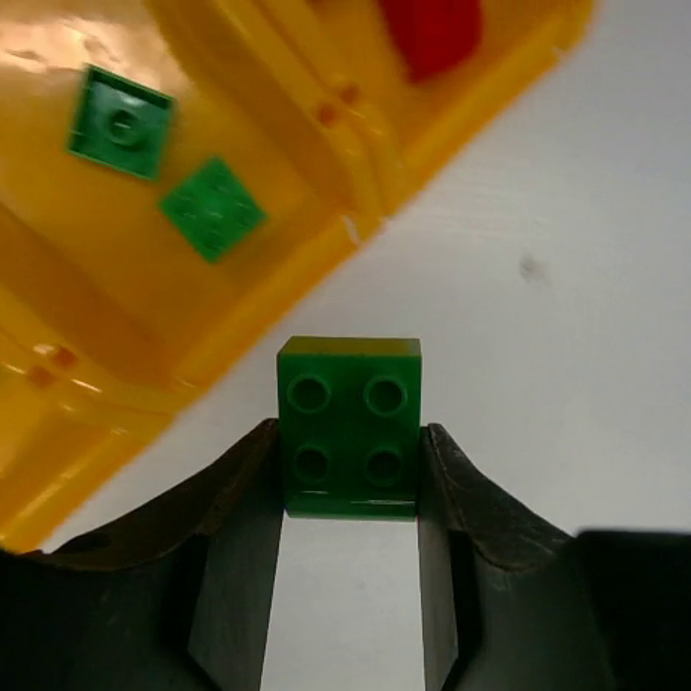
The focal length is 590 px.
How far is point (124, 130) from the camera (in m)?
0.21
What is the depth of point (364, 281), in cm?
28.8
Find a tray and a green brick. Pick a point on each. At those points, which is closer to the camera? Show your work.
Tray: pixel (270, 321), depth ≈ 24.0 cm
Green brick: pixel (349, 426), depth ≈ 12.9 cm
Compare the depths: 12.9 < 24.0
Closer to the camera: green brick
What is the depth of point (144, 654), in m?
0.06
